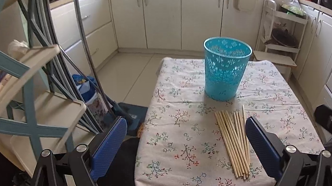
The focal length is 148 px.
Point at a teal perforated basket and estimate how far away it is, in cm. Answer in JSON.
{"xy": [227, 75], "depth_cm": 37.4}
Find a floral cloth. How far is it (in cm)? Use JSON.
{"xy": [186, 136], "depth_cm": 33.8}
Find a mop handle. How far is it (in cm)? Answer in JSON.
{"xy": [83, 36], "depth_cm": 42.9}
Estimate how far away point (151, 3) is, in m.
1.25
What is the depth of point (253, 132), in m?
0.10
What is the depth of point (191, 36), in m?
1.40
